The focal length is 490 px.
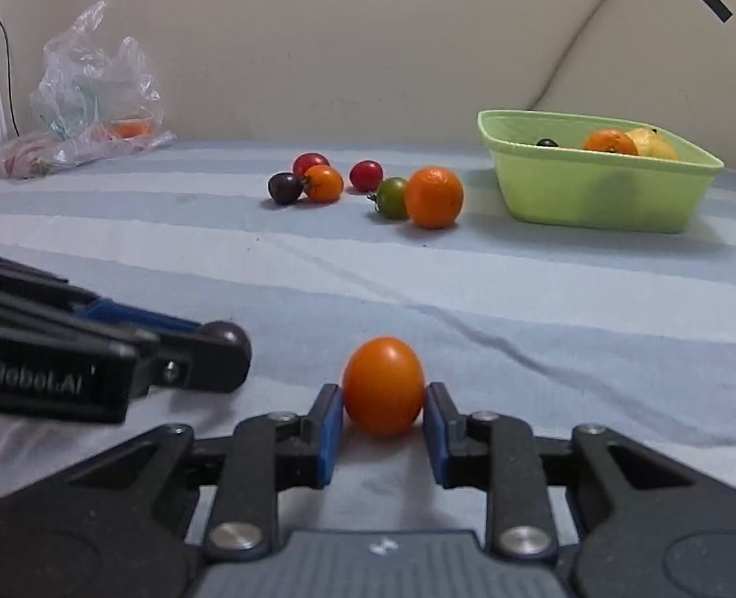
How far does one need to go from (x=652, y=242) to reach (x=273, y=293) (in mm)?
231

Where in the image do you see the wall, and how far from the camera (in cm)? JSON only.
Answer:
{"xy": [621, 22], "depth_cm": 41.4}

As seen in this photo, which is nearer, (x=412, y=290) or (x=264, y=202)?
(x=412, y=290)

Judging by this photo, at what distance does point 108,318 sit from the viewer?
164 mm

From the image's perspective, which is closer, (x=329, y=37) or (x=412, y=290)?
(x=412, y=290)

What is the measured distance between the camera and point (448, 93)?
20.31 inches

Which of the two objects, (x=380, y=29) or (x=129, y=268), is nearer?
(x=129, y=268)

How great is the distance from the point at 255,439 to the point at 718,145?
59.7 cm

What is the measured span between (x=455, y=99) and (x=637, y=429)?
45.7 cm

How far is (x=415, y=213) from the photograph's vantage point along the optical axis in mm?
290

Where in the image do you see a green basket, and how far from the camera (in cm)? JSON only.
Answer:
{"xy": [595, 186], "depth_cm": 27.0}

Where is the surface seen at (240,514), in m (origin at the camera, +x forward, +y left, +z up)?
(0.064, 0.018, -0.031)

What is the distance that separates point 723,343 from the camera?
0.182 metres

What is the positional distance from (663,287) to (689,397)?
8.4 centimetres

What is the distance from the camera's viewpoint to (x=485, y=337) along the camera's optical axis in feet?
0.667

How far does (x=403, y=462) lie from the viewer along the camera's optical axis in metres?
0.147

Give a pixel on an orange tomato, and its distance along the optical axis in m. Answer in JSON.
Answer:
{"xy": [383, 386], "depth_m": 0.139}

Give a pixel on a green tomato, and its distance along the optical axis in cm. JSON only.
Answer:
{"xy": [391, 196], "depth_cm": 30.6}

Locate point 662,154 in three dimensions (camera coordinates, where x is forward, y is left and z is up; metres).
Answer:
(0.272, -0.196, 0.095)

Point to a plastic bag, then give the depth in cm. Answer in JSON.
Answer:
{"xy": [89, 88], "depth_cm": 55.6}

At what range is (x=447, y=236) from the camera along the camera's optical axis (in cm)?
28.8

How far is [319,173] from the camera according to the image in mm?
338
